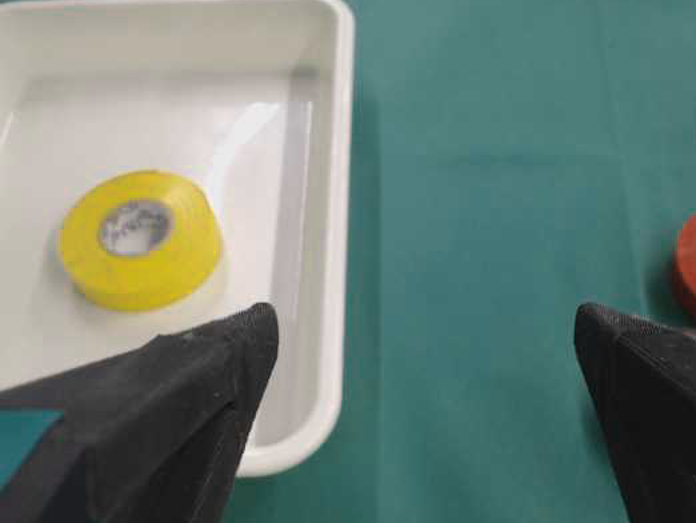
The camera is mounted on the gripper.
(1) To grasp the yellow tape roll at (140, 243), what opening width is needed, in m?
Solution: About 0.072 metres
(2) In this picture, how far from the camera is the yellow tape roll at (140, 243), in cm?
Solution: About 42.1 centimetres
